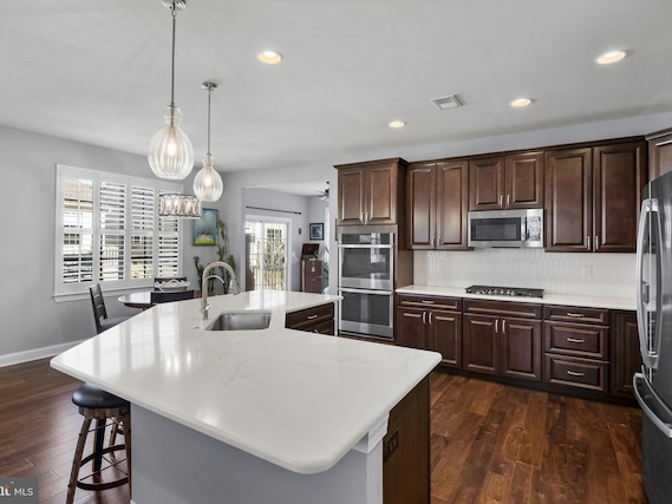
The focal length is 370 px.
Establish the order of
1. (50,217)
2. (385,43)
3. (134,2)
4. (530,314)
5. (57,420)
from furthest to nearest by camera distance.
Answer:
(50,217) > (530,314) > (57,420) > (385,43) > (134,2)

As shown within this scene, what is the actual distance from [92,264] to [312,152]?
3.20 metres

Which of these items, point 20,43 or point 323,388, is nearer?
point 323,388

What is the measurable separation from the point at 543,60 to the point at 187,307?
3025 mm

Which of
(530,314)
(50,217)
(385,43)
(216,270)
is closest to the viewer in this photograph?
(385,43)

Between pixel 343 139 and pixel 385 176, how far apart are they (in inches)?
26.2

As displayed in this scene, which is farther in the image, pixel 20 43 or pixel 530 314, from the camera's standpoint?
pixel 530 314

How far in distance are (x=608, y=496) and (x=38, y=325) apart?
548cm

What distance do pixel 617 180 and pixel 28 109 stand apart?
5476mm

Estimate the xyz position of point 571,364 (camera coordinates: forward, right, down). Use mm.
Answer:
(3375, 2136, 1020)

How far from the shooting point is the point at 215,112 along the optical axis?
349 centimetres

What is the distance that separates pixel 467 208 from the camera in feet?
13.5

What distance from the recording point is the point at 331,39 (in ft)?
7.33

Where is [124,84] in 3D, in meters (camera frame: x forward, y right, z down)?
(2.86, -1.64, -1.30)

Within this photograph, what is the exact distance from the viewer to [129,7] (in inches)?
76.0

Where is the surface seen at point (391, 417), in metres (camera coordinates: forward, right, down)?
(1.33, 0.20, 0.60)

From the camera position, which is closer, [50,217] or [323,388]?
[323,388]

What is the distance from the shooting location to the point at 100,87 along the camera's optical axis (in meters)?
2.94

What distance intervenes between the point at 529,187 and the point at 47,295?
5.52 meters

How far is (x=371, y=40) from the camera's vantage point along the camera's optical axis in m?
2.25

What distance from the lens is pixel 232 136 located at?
4.24 metres

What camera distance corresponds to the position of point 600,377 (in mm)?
3265

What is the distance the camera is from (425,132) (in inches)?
162
